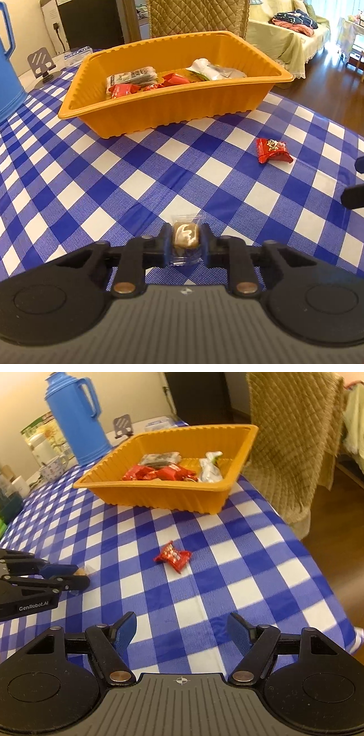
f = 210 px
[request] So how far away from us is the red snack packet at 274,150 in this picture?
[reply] approx. 201 millimeters
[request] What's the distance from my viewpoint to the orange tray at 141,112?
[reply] approx. 220 millimeters
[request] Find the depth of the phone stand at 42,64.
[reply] approx. 376 millimeters
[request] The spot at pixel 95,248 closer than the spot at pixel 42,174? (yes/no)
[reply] yes
